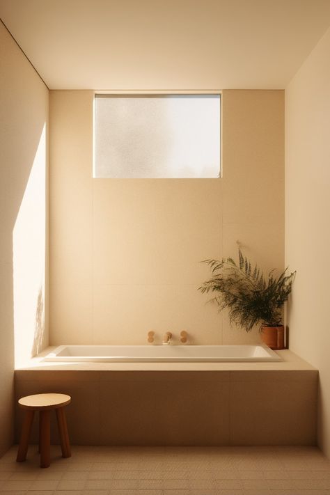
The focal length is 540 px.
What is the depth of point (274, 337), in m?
4.250
